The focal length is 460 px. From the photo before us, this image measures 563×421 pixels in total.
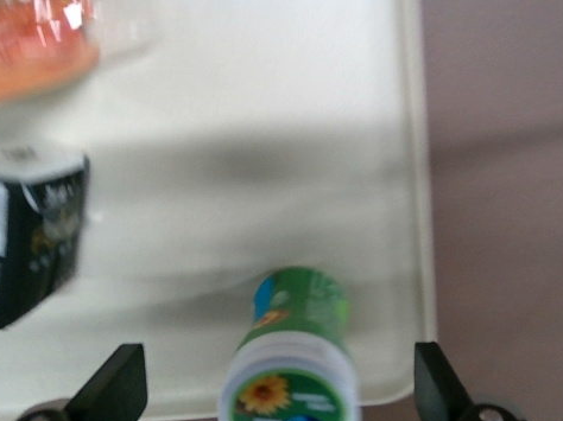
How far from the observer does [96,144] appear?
23.8 centimetres

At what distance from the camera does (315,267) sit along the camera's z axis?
0.248 metres

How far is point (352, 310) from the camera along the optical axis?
25.4 centimetres

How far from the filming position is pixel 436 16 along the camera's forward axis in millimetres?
205

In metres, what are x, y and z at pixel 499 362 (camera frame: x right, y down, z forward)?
(0.125, 0.087, 0.257)

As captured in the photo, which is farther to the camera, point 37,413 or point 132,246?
point 132,246

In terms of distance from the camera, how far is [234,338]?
0.266 meters

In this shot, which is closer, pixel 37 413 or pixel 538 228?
pixel 37 413

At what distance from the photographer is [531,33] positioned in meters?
0.203

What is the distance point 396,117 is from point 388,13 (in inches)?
1.92

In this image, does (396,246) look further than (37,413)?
Yes

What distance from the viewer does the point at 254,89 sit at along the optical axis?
222 millimetres

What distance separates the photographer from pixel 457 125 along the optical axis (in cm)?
21.9

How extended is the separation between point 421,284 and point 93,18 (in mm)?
212

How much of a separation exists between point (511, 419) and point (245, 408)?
4.13 inches

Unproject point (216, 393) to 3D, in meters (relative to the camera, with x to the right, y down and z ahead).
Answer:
(-0.038, 0.108, 0.279)

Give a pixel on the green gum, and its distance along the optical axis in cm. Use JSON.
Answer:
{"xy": [290, 374], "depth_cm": 16.9}

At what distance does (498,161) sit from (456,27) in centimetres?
6.9

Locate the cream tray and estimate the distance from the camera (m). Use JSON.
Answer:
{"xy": [260, 84], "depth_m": 0.221}
